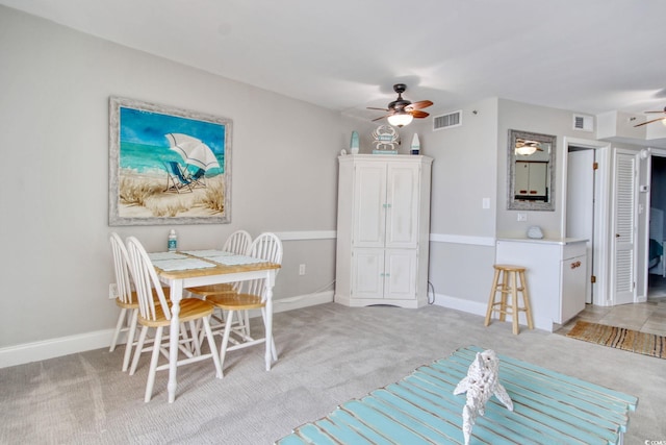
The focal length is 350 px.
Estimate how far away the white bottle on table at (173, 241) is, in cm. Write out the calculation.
Endpoints: (172, 228), (172, 251)
Physical span ≈ 19.4 cm
Span in pixels = 251 − 228 = 23 px
Distance from the camera = focal length × physical span ÷ span in pixels = 350 × 19.4 ÷ 23 = 295.2 cm
